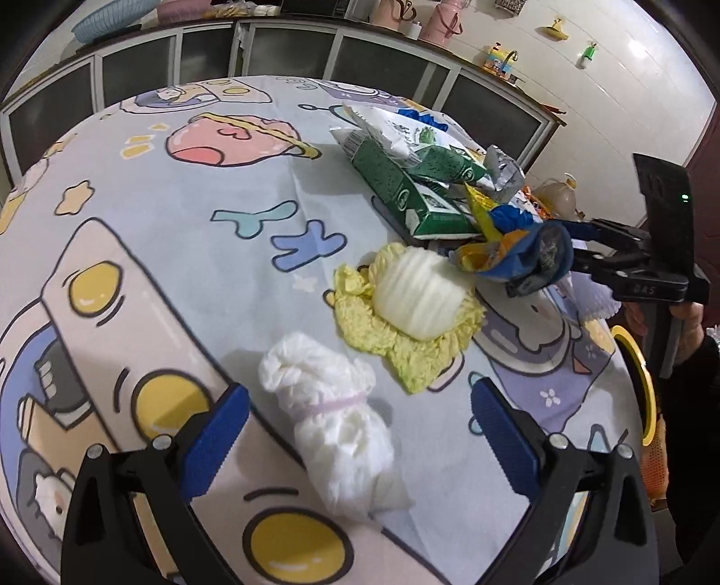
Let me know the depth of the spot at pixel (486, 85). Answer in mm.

814 millimeters.

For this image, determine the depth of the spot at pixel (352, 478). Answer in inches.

Around 3.2 inches.

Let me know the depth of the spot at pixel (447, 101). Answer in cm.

It's roughly 95.4 centimeters from the lens.

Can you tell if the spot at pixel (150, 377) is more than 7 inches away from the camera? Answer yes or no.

No.

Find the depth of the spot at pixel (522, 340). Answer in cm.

20.2 centimeters from the camera.

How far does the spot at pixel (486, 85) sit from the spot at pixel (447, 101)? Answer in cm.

I get 21.0 centimeters.

